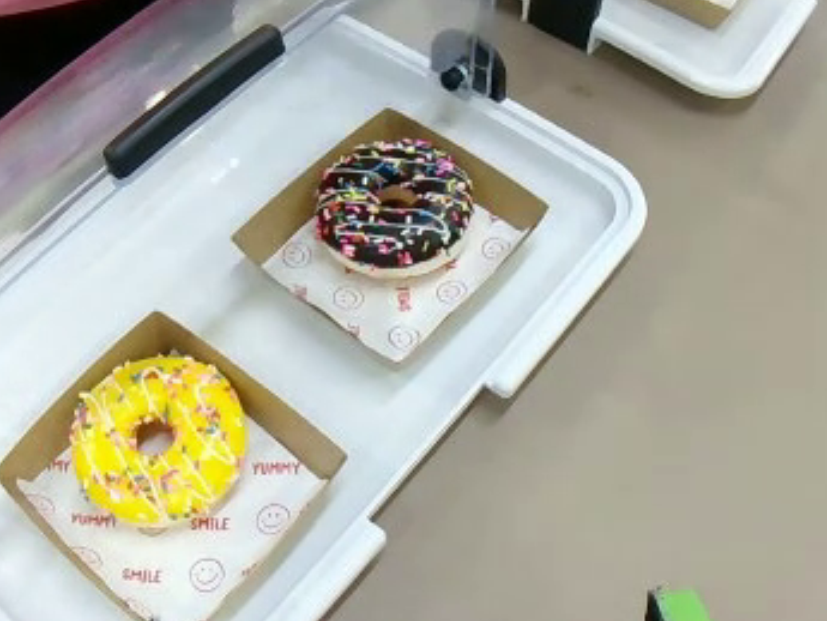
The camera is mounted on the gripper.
Rotate the picture 270 degrees clockwise. Does the sprinkled donut @ (x=396, y=200) end up below or above the yellow donut @ (x=178, y=396)? Return JSON.
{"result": "above"}
If I poke the yellow donut @ (x=178, y=396) on its left side, will it slide toward the centre of the photo? Return JSON.
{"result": "yes"}
